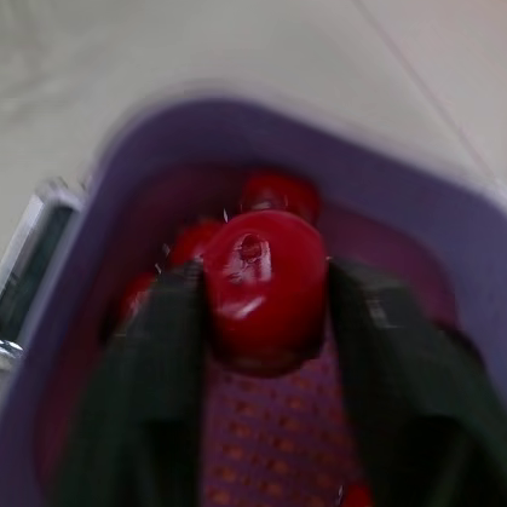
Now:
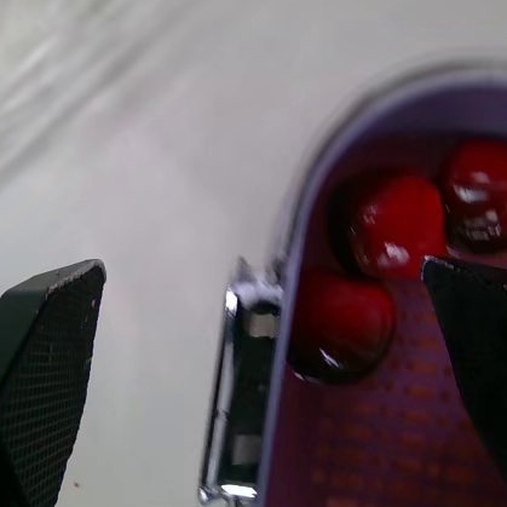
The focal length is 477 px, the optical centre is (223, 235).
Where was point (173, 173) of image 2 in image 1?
[49, 164]
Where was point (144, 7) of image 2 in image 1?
[60, 45]
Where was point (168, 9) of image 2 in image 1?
[79, 51]
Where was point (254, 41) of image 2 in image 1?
[137, 87]
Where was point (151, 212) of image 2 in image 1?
[23, 189]
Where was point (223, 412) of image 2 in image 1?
[15, 271]
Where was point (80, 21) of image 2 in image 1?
[8, 42]
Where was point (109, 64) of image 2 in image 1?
[21, 76]
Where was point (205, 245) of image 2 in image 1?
hidden
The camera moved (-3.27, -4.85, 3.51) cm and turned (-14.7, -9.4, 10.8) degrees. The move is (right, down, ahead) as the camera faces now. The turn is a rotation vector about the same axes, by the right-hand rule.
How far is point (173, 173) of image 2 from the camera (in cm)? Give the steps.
In image 1: (49, 164)
Lens distortion: small
With the camera's turn undone = (49, 164) rotated by (14.7, 9.4, -10.8) degrees = (103, 67)
Disparity in y = 67 - 173 = -106 px
Pixels from centre = 67 - 235 = -168 px
Depth = (focal length × move down - pixels from centre × move ahead) / disparity = (477 × (-4.85) - (-168) × 3.51) / (-106) = (-2313.45 - (-589.68)) / (-106) = -1723.77 / (-106) = 16.3 cm
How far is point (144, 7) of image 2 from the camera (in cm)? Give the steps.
In image 1: (60, 45)
Lens distortion: small
With the camera's turn undone = (60, 45) rotated by (14.7, 9.4, -10.8) degrees = (80, -69)
Disparity in y = -69 - 7 = -76 px
Pixels from centre = -69 - 235 = -304 px
Depth = (focal length × move down - pixels from centre × move ahead) / disparity = (477 × (-4.85) - (-304) × 3.51) / (-76) = (-2313.45 - (-1067.04)) / (-76) = -1246.41 / (-76) = 16.4 cm
